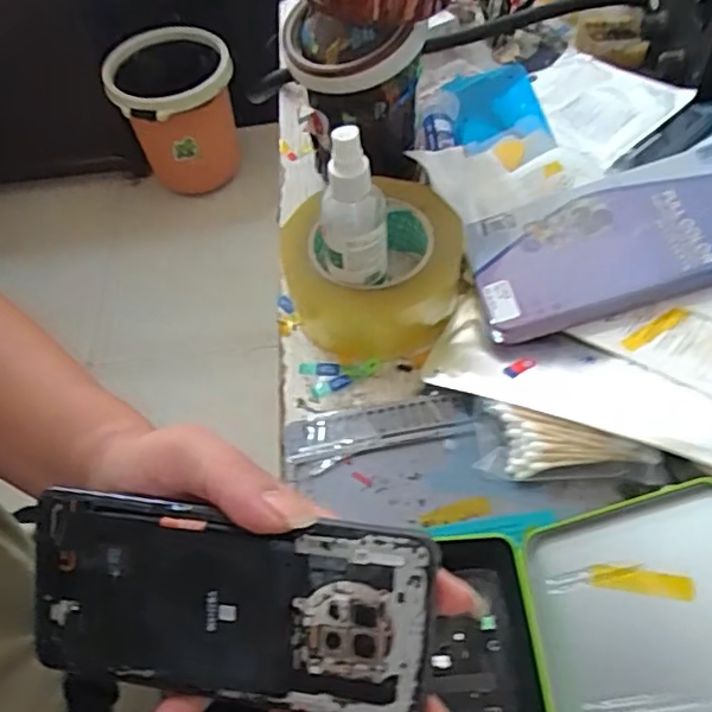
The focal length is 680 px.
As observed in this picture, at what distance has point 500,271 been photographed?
428 mm

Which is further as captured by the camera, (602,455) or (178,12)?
(178,12)

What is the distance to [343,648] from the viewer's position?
250mm

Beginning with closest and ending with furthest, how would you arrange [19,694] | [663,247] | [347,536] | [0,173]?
[347,536]
[19,694]
[663,247]
[0,173]

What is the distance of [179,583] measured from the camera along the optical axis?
0.840 ft

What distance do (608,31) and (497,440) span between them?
435 millimetres

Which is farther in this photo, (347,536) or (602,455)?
(602,455)

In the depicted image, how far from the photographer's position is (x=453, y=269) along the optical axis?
0.443 meters

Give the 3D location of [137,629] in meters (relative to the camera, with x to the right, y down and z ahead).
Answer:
(-0.084, 0.105, 0.260)

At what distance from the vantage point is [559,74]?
561mm

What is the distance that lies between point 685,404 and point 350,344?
7.79 inches

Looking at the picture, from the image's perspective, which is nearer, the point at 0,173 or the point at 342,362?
the point at 342,362

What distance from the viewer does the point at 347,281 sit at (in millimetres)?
416

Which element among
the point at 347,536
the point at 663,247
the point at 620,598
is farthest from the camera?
the point at 663,247

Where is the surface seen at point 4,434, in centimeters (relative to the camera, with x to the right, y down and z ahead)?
(-17.5, 3.9, 33.6)

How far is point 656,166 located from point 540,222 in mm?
84

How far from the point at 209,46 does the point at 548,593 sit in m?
1.475

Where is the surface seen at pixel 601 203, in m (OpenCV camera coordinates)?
(0.158, -0.098, 0.436)

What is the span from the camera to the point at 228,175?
5.181 ft

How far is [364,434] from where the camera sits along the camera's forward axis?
15.77 inches

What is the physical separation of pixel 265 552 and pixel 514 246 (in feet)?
0.896

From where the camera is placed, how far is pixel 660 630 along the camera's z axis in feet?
0.959

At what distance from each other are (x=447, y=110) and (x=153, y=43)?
1.210 meters
